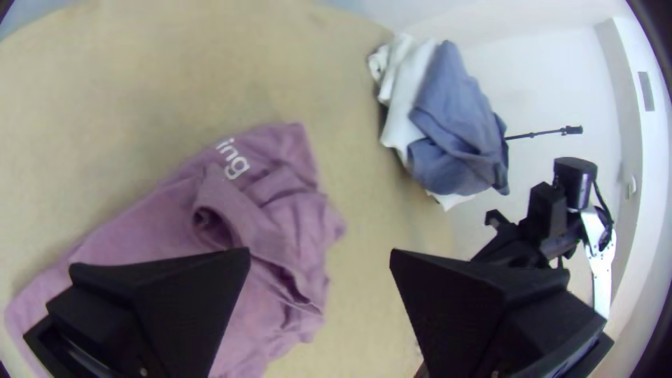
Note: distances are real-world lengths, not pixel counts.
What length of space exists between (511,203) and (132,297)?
1.504m

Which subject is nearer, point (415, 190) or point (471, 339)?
point (471, 339)

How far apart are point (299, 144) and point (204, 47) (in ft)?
0.437

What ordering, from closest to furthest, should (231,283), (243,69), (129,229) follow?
(231,283)
(129,229)
(243,69)

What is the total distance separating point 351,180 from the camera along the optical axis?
296mm

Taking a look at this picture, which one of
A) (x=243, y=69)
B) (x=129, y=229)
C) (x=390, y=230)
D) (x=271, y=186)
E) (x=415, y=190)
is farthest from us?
(x=415, y=190)

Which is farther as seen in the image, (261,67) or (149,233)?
(261,67)

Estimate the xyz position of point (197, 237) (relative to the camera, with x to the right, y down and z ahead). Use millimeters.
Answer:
(-82, 30, 148)

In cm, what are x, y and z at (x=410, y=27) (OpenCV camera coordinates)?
(30.6, -55.6, 62.6)

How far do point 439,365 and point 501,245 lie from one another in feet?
0.702

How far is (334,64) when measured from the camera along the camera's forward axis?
29.9 centimetres

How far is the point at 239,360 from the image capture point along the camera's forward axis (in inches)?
6.76

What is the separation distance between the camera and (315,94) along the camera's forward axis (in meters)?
0.269

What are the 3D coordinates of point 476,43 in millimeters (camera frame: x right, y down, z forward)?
(726, -692, 776)

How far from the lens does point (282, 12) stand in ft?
0.797

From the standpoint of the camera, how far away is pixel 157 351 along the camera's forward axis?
0.134ft

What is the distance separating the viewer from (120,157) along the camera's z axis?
0.423 ft

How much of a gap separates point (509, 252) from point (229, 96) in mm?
316

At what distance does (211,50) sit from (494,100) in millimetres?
1459

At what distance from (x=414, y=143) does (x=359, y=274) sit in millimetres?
197

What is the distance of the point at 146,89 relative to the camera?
142 mm

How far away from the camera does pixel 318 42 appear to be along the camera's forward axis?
28.2 centimetres

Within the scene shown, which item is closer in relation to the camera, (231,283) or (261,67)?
(231,283)
